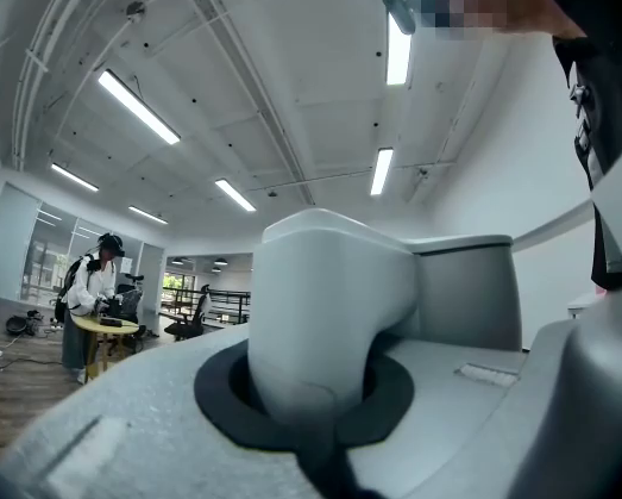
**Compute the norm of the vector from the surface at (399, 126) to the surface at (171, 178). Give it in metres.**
4.545

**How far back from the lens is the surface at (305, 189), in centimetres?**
363.2

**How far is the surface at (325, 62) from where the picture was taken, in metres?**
1.254

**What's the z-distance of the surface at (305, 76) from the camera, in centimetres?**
141.4

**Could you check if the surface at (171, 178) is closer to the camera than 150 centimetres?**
No

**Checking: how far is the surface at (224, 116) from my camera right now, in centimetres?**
190.1

